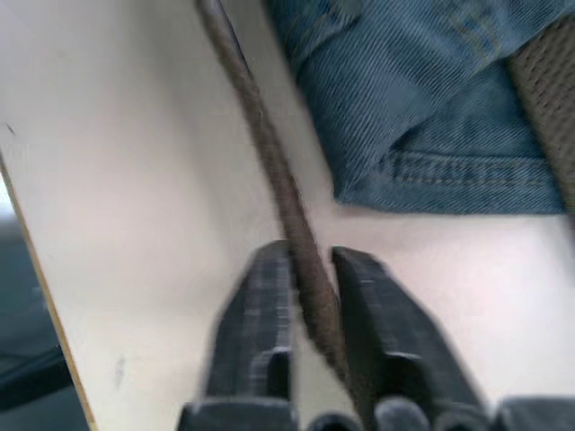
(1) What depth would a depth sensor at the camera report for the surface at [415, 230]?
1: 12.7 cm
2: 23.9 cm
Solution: 1
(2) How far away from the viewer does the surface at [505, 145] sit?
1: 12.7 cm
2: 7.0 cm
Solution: 1
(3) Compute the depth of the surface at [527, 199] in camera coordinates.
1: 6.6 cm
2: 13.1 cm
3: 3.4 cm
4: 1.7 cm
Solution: 2
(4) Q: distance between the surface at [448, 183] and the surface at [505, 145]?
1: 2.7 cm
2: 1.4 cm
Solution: 1
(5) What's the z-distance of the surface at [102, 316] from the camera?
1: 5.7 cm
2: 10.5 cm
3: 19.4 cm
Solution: 2
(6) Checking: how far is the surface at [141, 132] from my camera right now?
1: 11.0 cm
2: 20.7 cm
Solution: 1
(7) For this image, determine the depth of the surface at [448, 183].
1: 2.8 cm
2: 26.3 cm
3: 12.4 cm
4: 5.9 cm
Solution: 3
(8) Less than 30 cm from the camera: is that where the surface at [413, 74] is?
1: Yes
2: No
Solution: 1
